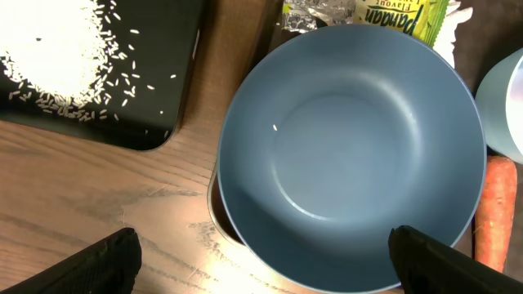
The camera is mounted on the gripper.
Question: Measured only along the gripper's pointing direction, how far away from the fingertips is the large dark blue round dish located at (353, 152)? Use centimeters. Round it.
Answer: 15

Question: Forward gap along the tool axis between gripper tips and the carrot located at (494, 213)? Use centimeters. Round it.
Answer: 11

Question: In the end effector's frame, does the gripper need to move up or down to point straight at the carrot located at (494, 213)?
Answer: down

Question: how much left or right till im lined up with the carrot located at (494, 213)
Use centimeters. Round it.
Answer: right by 20

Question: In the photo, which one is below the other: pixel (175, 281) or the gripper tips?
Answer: pixel (175, 281)

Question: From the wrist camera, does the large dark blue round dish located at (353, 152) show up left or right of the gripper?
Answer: right

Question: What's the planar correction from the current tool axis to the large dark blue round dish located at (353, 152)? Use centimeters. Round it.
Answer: right by 8; down by 4

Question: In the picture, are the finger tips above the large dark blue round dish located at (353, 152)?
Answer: no

